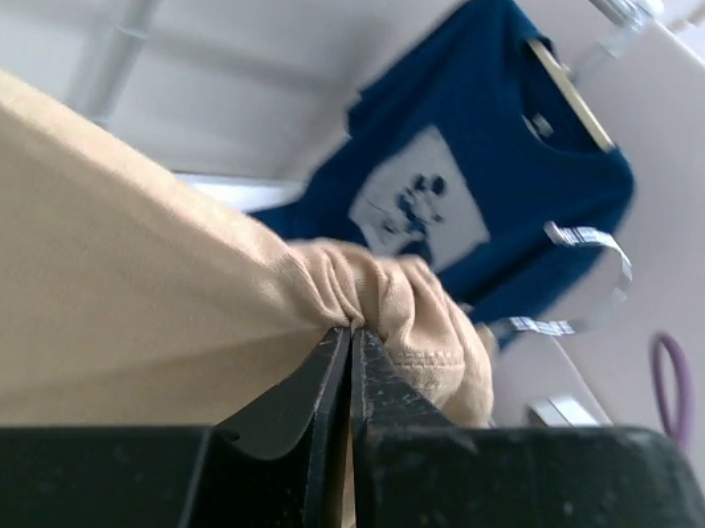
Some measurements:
Next: the point at <433, 53> or the point at <557, 97>, which is closer to the camera?
The point at <557, 97> is in front.
Compute the norm of the vector from the point at <331, 359> to the point at <433, 53>.
I'd say 25.7 inches.
Would the point at <304, 510> be more than 4.6 inches from the camera in this shot?
no
In the actual world, the point at <304, 510> is how far from the point at <301, 126>?
Approximately 32.0 inches.
Which is the closer of the two, the point at <57, 372> or the point at <585, 115>?
That would be the point at <57, 372>.
Estimate depth: the point at <301, 126>.
Maybe 32.9 inches.
What distance is the point at <331, 359> from the camera at?
Roughly 4.5 inches from the viewpoint.
Measure how far the point at <557, 97> and the point at <57, 372> are from each other.
That's roughly 22.4 inches.
